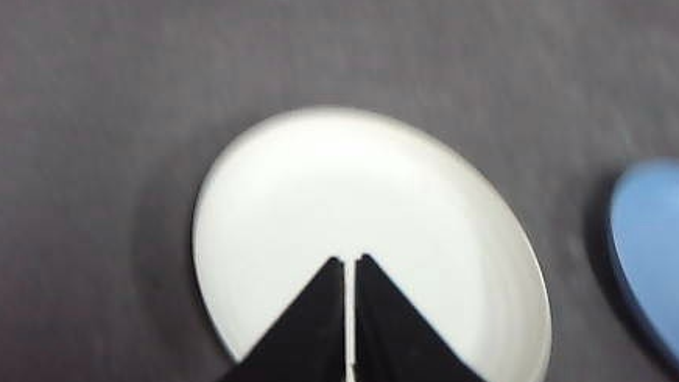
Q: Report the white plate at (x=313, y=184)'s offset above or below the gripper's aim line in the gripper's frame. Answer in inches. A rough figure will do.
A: Move the gripper 5 inches down.
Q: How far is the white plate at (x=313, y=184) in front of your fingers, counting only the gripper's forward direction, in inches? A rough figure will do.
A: 11 inches ahead.
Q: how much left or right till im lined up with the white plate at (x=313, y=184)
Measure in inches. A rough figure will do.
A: Something like 1 inch left.
